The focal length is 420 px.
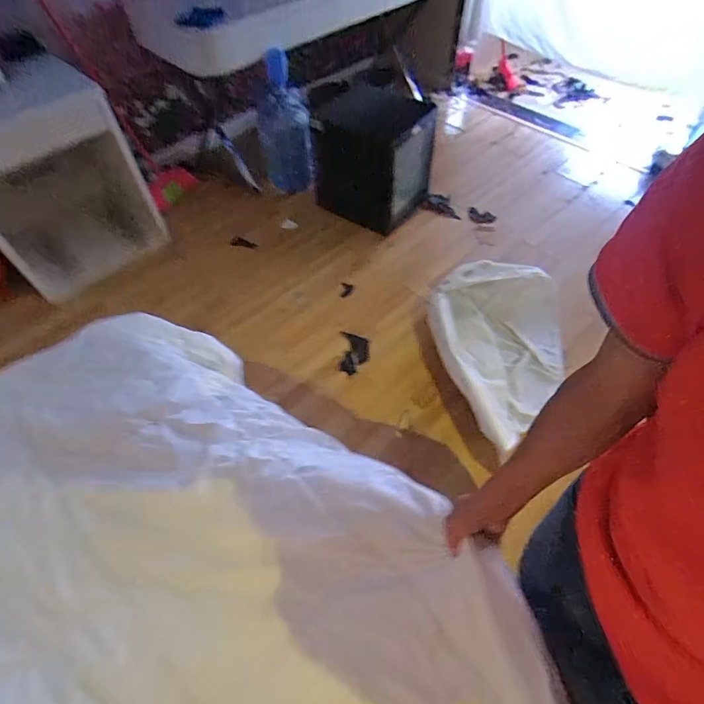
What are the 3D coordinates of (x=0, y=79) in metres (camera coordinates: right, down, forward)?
(-1.167, -0.903, 1.409)

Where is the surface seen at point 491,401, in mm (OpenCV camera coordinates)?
(484, 171, 1474)

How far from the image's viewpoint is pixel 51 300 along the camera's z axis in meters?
1.82

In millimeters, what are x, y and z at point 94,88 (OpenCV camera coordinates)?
(-870, -888, 1434)

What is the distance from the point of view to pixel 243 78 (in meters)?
1.90

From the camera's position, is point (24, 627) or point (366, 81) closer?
point (24, 627)

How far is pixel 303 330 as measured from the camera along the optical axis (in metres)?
1.70

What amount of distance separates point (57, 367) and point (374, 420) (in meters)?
0.93

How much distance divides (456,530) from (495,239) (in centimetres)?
163.8

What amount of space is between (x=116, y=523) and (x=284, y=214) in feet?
5.25

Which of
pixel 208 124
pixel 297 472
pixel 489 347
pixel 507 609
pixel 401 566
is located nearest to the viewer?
pixel 507 609

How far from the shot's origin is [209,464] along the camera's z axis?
797mm

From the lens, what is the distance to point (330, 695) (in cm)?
62.7

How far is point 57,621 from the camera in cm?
69.5

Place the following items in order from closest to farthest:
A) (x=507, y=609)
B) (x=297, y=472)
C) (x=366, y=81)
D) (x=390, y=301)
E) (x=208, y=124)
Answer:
(x=507, y=609), (x=297, y=472), (x=390, y=301), (x=208, y=124), (x=366, y=81)

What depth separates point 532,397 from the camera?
4.884ft

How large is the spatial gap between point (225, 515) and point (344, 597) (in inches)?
9.66

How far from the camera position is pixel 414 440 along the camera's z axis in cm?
140.2

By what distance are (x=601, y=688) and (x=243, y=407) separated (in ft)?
2.48

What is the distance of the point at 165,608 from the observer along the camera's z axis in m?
0.70

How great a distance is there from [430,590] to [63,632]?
1.955 feet

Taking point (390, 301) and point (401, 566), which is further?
point (390, 301)

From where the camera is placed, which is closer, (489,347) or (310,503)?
(310,503)
